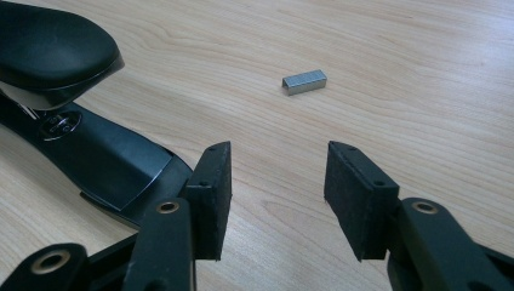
Determine the physical width of the staple strip @ column 304, row 83. [millimeters] Tell me briefly.
Approximately 16 mm.

Find the real distance, not the image one, between the staple strip @ column 304, row 83 and the stapler @ column 55, row 55. [millimeters] Tell me briefly.
I'd say 168 mm.

Which sits in front relative to the camera, the stapler @ column 55, row 55 or the staple strip @ column 304, row 83? Tell me briefly.
Closer: the stapler

